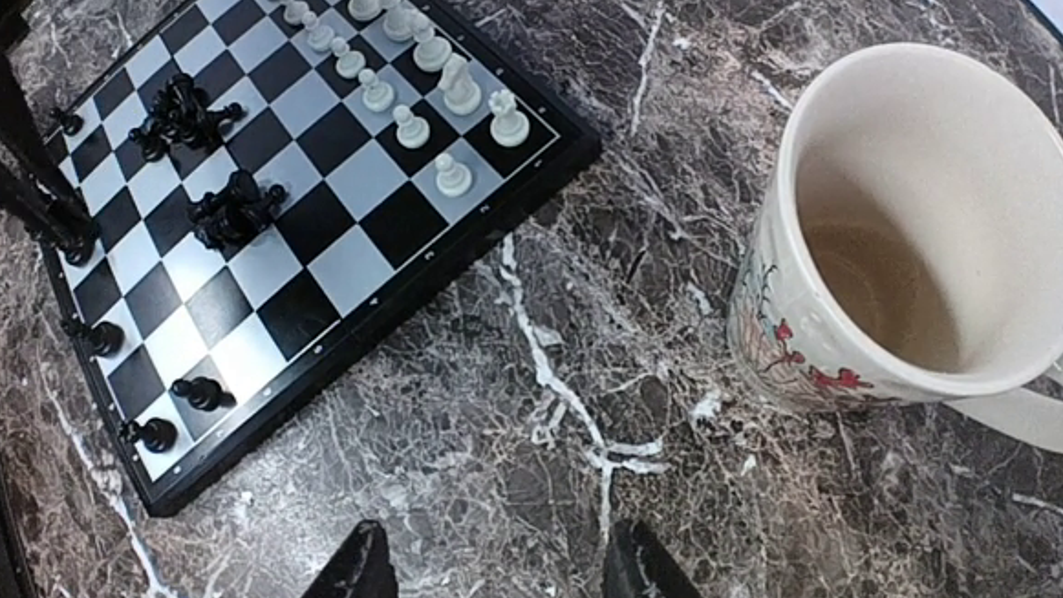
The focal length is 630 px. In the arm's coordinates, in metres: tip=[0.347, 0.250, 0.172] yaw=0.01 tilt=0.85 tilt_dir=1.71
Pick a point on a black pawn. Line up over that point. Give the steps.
Black pawn: at (204, 394)
Spot straight below the gripper: (560, 505)
Gap right in the picture: about -0.160 m
Gap up in the picture: about 0.044 m
Picture right, in the arm's axes = (cos(yaw), sin(yaw)) = (cos(0.01), sin(0.01)) = (1.000, 0.010)
Picture up, in the arm's axes = (-sin(yaw), cos(yaw)) = (-0.010, 1.000)
Move = gap right * picture right + gap up * picture up = -0.160 * (1.000, 0.010) + 0.044 * (-0.010, 1.000) = (-0.160, 0.042) m
New position = tip + move = (0.347, 0.250) + (-0.160, 0.042) = (0.187, 0.292) m
Distance to move = sqrt((-0.160)^2 + 0.042^2) = 0.165 m
Lined up before moving (within 0.02 m)? 0.165 >= 0.02, so no
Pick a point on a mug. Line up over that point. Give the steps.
Mug: at (919, 267)
Spot straight below the gripper: (560, 505)
Gap right in the picture: about 0.144 m
Gap up in the picture: about 0.076 m
Picture right, in the arm's axes = (cos(yaw), sin(yaw)) = (cos(0.01), sin(0.01)) = (1.000, 0.010)
Picture up, in the arm's axes = (-sin(yaw), cos(yaw)) = (-0.010, 1.000)
Move = gap right * picture right + gap up * picture up = 0.144 * (1.000, 0.010) + 0.076 * (-0.010, 1.000) = (0.143, 0.077) m
New position = tip + move = (0.347, 0.250) + (0.143, 0.077) = (0.490, 0.327) m
Distance to move = sqrt(0.143^2 + 0.077^2) = 0.162 m
Lined up before moving (within 0.02 m)? 0.162 >= 0.02, so no
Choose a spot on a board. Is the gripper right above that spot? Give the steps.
Board: at (271, 317)
Spot straight below the gripper: (560, 505)
Gap right in the picture: about -0.129 m
Gap up in the picture: about 0.081 m
Picture right, in the arm's axes = (cos(yaw), sin(yaw)) = (cos(0.01), sin(0.01)) = (1.000, 0.010)
Picture up, in the arm's axes = (-sin(yaw), cos(yaw)) = (-0.010, 1.000)
Move = gap right * picture right + gap up * picture up = -0.129 * (1.000, 0.010) + 0.081 * (-0.010, 1.000) = (-0.130, 0.080) m
New position = tip + move = (0.347, 0.250) + (-0.130, 0.080) = (0.217, 0.330) m
Distance to move = sqrt((-0.130)^2 + 0.080^2) = 0.153 m
Lined up (within 0.02 m)? 0.153 >= 0.02, so no
